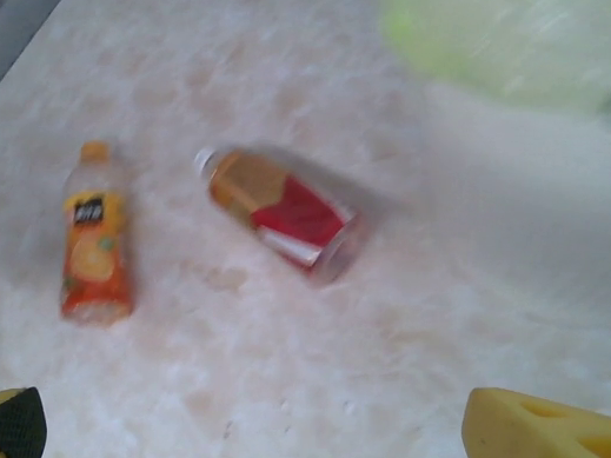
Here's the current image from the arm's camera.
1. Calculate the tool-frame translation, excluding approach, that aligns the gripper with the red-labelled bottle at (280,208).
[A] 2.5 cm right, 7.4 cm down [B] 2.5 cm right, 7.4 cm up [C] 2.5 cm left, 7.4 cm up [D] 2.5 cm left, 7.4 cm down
[A] 2.5 cm right, 7.4 cm down
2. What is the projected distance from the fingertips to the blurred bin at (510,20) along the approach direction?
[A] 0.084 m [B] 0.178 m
[A] 0.084 m
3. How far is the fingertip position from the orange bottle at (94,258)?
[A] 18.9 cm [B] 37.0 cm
[B] 37.0 cm
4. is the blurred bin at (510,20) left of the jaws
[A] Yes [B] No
[B] No
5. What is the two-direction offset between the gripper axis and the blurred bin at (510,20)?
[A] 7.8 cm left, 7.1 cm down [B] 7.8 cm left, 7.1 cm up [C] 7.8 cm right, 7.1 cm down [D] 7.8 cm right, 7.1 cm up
[D] 7.8 cm right, 7.1 cm up
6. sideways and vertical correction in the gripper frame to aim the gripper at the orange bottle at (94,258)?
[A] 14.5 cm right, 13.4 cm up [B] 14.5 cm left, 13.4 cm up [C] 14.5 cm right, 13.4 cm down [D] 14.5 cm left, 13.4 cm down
[D] 14.5 cm left, 13.4 cm down
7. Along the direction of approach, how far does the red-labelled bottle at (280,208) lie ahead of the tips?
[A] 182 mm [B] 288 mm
[B] 288 mm
